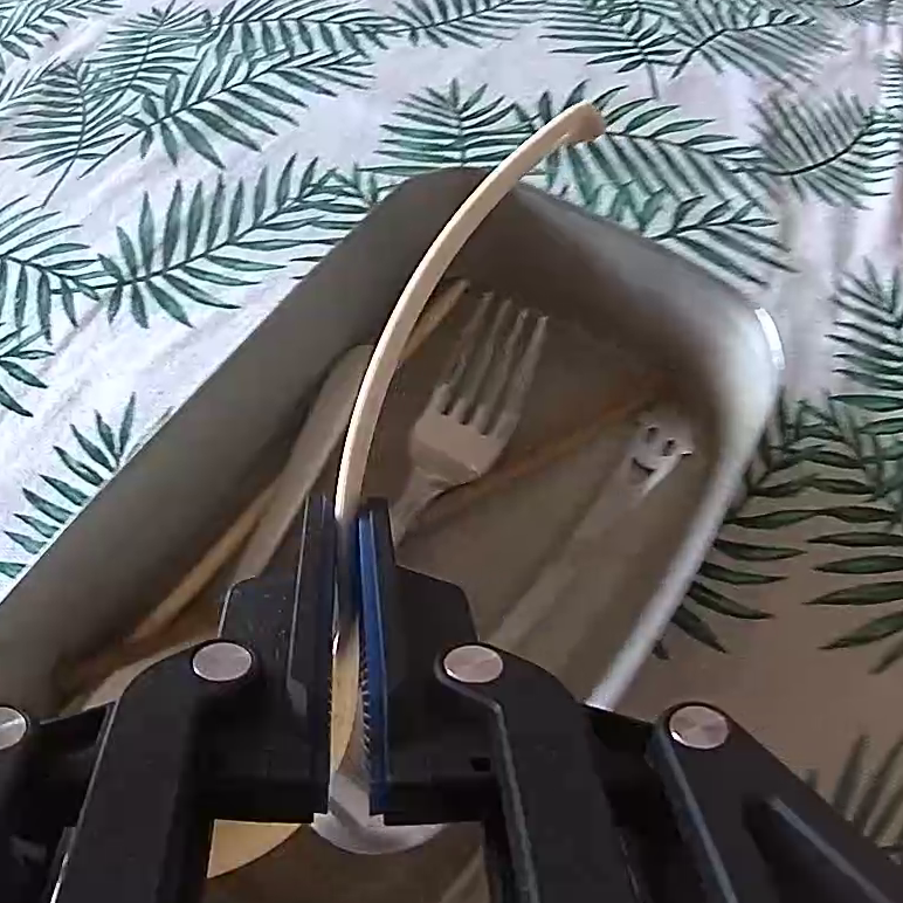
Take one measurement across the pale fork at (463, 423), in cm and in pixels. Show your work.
True span ≈ 2.8 cm
Opposite edges: (426, 404), (505, 445)
Span in the image = √((505 - 426)² + (445 - 404)²) = 89 px
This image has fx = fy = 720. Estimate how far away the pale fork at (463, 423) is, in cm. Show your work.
Depth = focal length · true span / span in the image = 720 · 2.8 / 89 = 22.7 cm
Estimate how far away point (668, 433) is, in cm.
20.7
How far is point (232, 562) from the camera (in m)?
0.201
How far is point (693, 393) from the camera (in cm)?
20.4
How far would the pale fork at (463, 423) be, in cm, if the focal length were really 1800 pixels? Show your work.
Depth = focal length · true span / span in the image = 1800 · 2.8 / 89 = 56.6 cm
